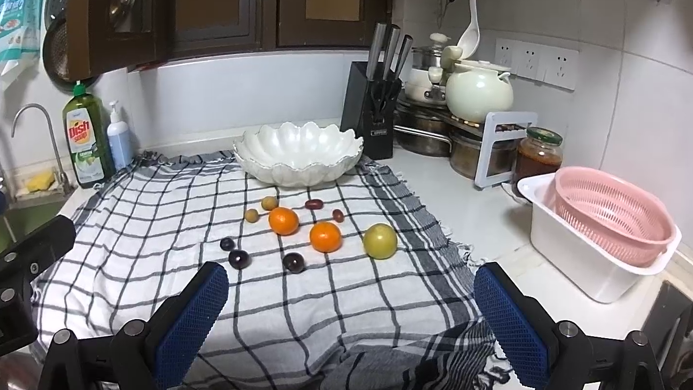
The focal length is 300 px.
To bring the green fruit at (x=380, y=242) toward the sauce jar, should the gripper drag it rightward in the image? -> Yes
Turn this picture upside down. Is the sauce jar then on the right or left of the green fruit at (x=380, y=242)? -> Left
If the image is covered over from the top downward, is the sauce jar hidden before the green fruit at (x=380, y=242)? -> Yes
